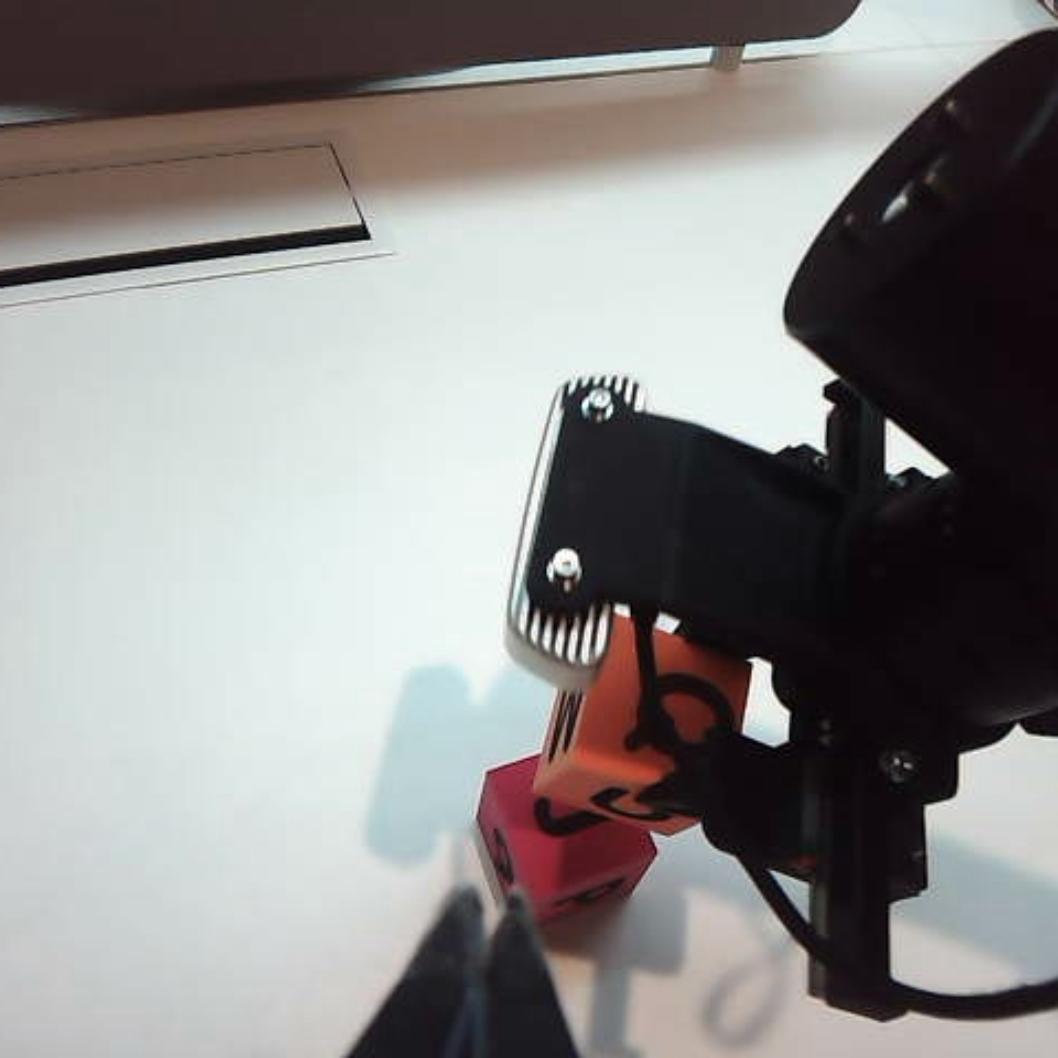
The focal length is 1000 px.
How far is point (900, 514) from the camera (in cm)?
24.3
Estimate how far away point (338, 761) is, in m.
0.43
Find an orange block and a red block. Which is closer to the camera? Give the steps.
Orange block: at (605, 710), depth ~ 30.0 cm
Red block: at (571, 860), depth ~ 37.2 cm
Compare the depths: 30.0 < 37.2
Closer to the camera: orange block
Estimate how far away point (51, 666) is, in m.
0.44
